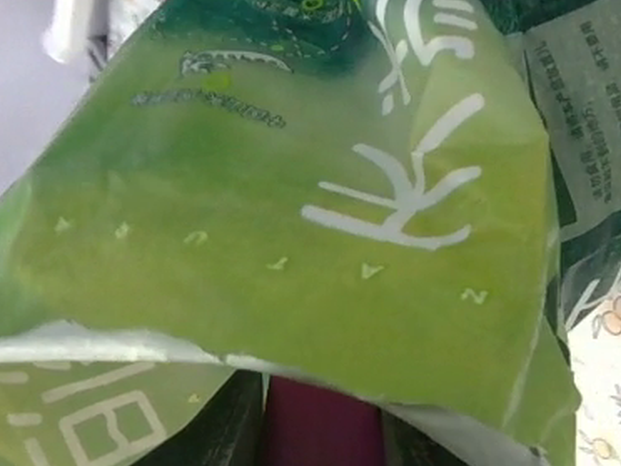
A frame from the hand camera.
How far back from the spot at pixel (276, 248) is the spot at pixel (164, 27) along the optical axis? Answer: 31 mm
How far back from the spot at pixel (232, 283) is the spot at pixel (620, 159) along the optical axis? Answer: 40 mm
How far back from the spot at pixel (261, 199) is the spot at pixel (229, 0) along the optical axis? Answer: 26 mm
How far off is the spot at pixel (272, 116) from whoever took this picture? Answer: 122 mm
